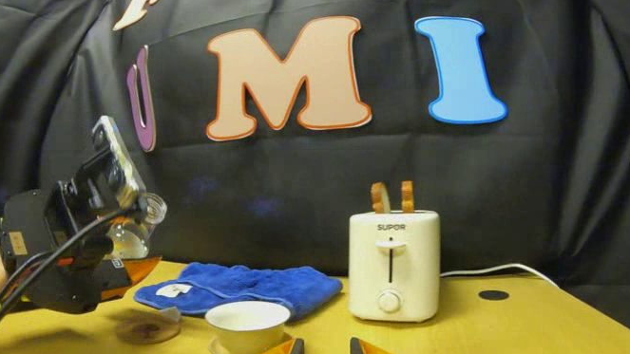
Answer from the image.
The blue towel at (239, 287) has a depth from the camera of 47.9 cm.
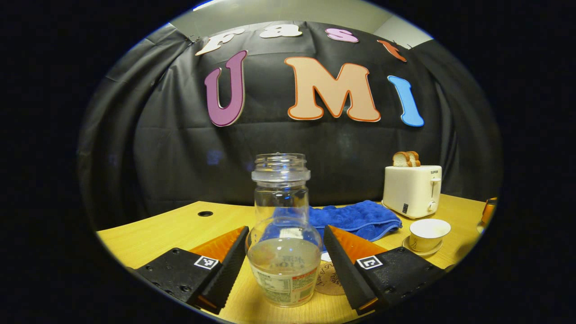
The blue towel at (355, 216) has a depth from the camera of 30.9 cm.
